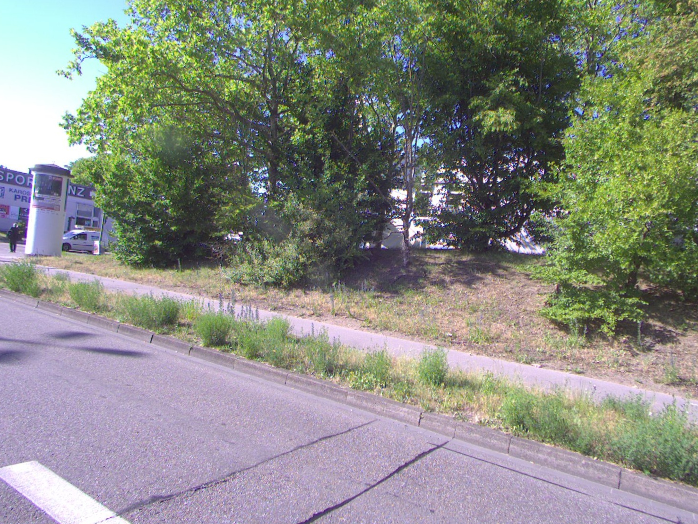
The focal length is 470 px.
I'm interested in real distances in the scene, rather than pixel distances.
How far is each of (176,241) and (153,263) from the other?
1.18m

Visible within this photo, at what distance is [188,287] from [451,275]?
8.03m

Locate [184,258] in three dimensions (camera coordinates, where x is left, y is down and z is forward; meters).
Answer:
(6.18, -0.09, 17.98)

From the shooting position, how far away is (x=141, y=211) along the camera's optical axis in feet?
57.5

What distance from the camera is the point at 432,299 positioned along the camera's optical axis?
12138 mm

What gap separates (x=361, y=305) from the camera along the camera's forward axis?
12036 mm

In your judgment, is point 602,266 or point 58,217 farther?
point 58,217

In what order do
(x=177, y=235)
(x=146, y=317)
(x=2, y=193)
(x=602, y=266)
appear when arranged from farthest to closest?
(x=2, y=193) → (x=177, y=235) → (x=602, y=266) → (x=146, y=317)

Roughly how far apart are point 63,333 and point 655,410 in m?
8.78

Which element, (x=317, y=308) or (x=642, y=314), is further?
(x=317, y=308)

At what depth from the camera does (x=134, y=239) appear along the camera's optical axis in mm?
17021

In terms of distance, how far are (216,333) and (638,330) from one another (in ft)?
27.4

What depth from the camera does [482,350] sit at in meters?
9.20

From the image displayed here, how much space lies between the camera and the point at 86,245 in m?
39.5

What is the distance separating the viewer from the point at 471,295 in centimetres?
1206

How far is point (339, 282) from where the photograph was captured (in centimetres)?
1301

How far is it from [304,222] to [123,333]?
7.28 metres

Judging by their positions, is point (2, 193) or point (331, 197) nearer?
point (331, 197)

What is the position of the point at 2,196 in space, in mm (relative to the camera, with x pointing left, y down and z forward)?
(34487, -6169, 48830)

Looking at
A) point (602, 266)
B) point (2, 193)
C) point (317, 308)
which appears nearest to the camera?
point (602, 266)

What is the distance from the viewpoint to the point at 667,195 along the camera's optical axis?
7865 millimetres

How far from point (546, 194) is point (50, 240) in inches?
833

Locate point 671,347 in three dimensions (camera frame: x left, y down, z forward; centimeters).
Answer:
(-629, 160, 871)
